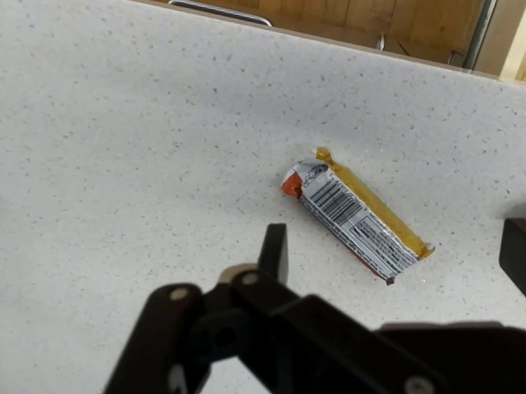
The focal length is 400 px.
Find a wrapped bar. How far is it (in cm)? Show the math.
Pixel: (355, 218)
Edge pixels: (296, 163), (410, 265)
Size in pixels = sqrt((410 - 296)**2 + (265 - 163)**2) = 153 px
Actual size ~ 11.5 cm
Distance = focal length * actual size / size in pixels = 400 * 11.5 / 153 = 30.1 cm
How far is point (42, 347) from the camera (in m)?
0.42
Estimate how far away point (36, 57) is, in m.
0.29
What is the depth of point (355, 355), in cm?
7.7
